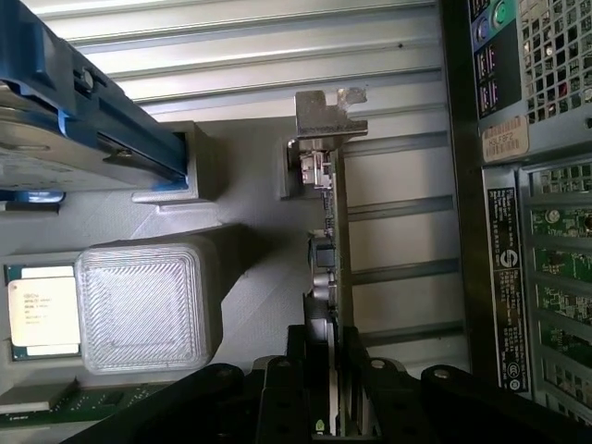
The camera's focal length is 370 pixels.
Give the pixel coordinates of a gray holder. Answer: x=231, y=185
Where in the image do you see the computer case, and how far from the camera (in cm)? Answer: x=504, y=185, 20.7 cm
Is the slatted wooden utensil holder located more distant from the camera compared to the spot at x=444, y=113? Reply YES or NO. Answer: I can't find the slatted wooden utensil holder in this picture.
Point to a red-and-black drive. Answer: I can't tell, because I don't see any red-and-black drive.
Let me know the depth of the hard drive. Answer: The distance between the lens and the hard drive is 9.8 cm.
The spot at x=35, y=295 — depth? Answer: In camera coordinates, the spot at x=35, y=295 has a depth of 20.0 cm.
